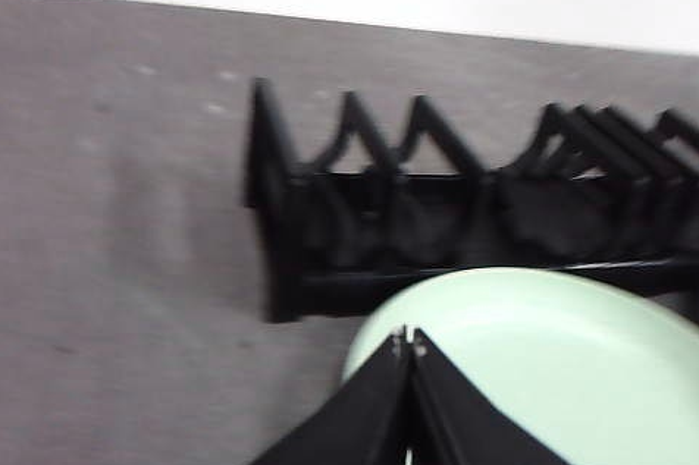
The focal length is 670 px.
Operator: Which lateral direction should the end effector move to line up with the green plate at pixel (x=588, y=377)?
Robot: right
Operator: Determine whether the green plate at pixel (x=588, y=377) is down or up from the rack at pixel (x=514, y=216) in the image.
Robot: down
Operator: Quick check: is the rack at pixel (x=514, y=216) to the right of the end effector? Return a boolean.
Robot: true
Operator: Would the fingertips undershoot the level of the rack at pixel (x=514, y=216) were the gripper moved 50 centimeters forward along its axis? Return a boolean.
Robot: false
